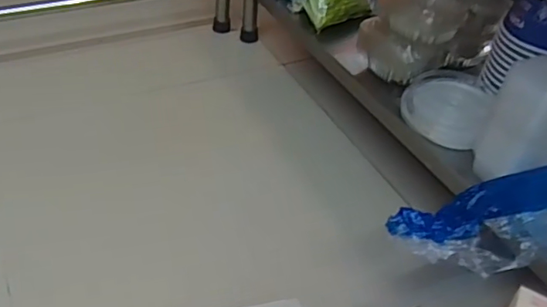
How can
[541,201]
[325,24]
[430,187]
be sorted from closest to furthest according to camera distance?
[541,201] → [430,187] → [325,24]

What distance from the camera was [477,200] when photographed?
58.8 centimetres

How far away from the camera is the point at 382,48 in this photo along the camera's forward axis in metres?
0.850

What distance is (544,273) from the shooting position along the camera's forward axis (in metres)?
0.632

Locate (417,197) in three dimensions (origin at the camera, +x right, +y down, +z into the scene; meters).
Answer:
(0.228, 0.070, 0.845)

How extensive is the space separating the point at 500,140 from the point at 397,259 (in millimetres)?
217

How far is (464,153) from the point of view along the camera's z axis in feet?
2.386

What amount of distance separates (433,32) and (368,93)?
0.490 feet

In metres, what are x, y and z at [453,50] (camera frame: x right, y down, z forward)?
(0.288, -0.165, 0.869)

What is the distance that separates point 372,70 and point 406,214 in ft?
1.196

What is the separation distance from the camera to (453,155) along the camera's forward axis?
736mm

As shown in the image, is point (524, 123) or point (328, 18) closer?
point (524, 123)

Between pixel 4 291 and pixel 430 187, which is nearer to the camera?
pixel 4 291

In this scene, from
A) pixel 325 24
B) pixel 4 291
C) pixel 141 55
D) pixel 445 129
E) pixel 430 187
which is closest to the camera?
pixel 4 291

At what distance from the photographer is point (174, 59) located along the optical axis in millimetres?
1219

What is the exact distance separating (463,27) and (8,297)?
2.480ft

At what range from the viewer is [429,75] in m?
0.821

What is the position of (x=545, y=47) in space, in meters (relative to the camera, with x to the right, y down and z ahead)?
(0.362, -0.141, 0.725)

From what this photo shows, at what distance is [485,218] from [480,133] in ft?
0.563

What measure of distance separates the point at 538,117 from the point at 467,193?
0.389 ft

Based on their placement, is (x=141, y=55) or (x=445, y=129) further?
(x=141, y=55)

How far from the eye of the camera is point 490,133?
68.2 centimetres

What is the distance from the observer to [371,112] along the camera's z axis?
887 millimetres
